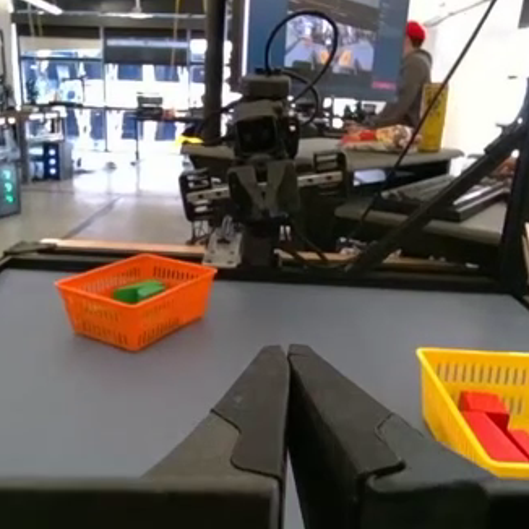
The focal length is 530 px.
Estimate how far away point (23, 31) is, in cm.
455.2
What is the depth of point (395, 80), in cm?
146.5
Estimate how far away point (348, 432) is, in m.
0.068
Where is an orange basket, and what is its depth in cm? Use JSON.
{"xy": [137, 313], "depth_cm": 50.8}
